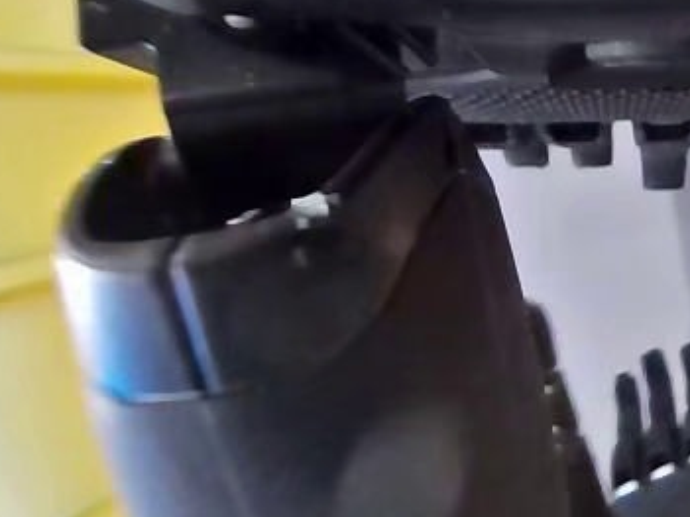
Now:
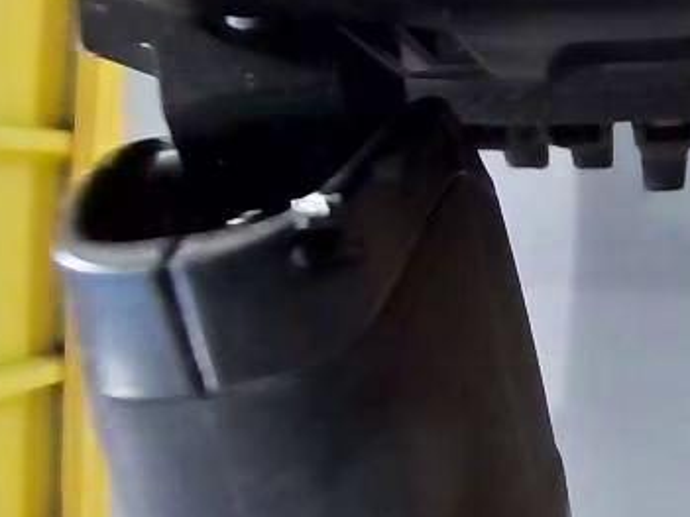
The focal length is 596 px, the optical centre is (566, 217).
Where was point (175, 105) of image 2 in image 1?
on the gripper
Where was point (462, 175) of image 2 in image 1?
on the gripper
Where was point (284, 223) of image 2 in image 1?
on the gripper
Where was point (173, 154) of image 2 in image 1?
on the gripper
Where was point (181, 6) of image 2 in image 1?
on the gripper
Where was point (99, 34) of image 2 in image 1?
on the gripper
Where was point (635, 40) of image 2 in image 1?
on the gripper
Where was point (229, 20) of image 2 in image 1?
on the gripper
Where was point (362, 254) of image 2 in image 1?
on the gripper
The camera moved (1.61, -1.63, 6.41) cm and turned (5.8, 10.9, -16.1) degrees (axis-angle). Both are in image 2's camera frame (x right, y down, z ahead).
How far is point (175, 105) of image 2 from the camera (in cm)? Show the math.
Same point in image 1: it moves with the camera, so can't triangulate
Estimated depth ~ 6.5 cm
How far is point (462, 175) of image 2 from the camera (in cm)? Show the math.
Same point in image 1: it moves with the camera, so can't triangulate
Estimated depth ~ 7.0 cm
